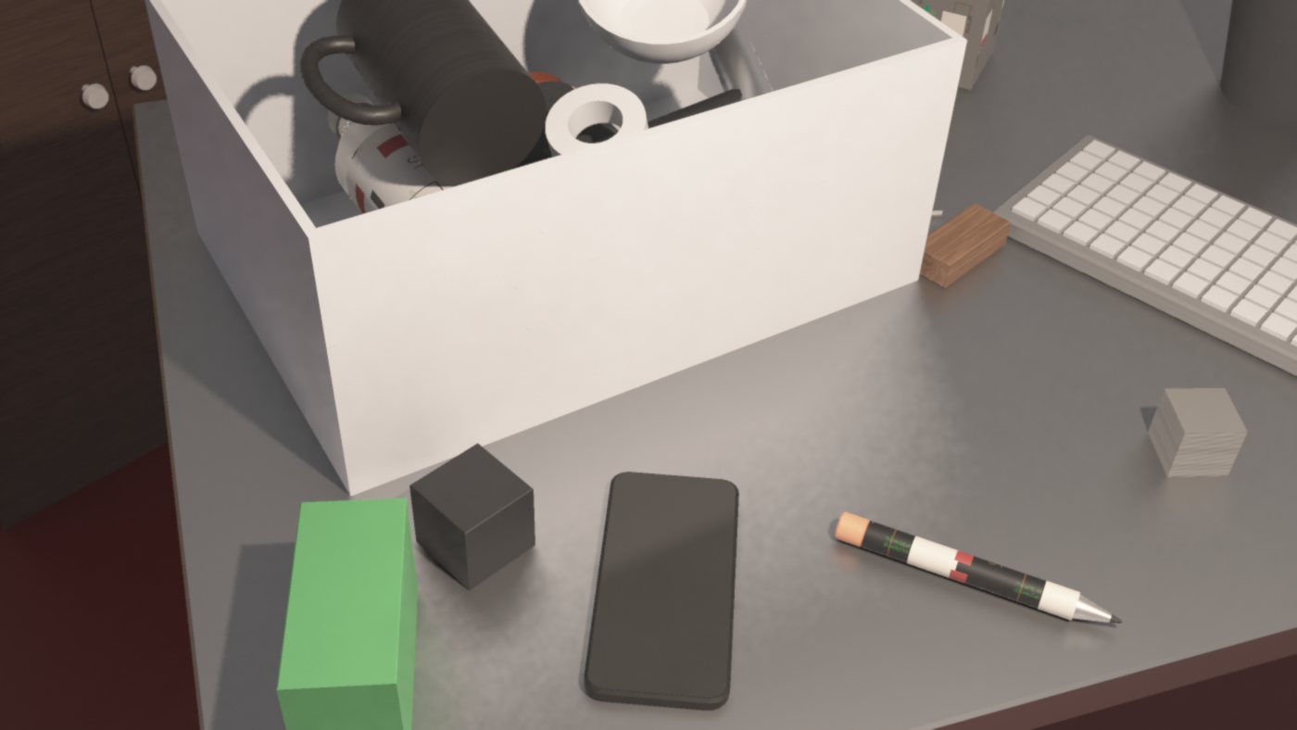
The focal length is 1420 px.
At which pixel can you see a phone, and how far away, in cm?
[665, 593], 69.5 cm

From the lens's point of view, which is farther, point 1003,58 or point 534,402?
point 1003,58

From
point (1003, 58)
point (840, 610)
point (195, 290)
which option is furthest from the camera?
point (1003, 58)

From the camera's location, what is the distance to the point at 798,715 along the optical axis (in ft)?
2.149

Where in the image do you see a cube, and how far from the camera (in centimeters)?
[1197, 432], 75.3 centimeters

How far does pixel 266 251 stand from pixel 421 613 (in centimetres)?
20.2

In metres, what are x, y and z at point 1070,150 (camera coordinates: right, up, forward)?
(0.293, 0.149, 0.986)

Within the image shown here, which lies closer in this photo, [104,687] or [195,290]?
[195,290]

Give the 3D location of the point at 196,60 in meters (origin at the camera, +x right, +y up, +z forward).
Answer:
(-0.236, 0.159, 0.740)

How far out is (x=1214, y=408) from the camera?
2.517 ft

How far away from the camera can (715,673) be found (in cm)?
66.1

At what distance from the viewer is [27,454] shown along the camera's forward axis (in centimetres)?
181.2

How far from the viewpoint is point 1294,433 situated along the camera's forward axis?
31.65 inches

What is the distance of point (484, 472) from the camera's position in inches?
27.67

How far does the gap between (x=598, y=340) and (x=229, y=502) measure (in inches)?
8.37

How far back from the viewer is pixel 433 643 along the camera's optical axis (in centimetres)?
67.8

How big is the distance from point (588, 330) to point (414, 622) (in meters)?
0.184

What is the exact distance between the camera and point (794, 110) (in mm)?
744

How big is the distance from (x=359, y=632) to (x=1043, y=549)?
0.354 meters
